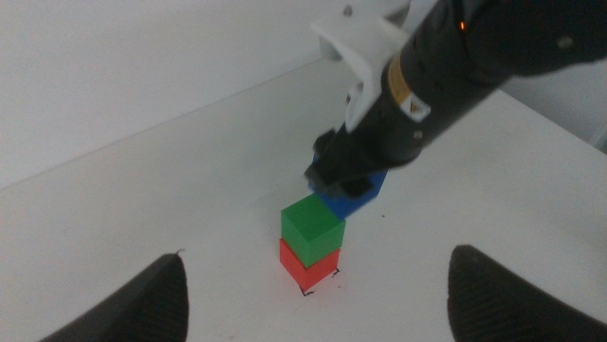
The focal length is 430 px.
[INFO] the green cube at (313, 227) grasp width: 59 mm
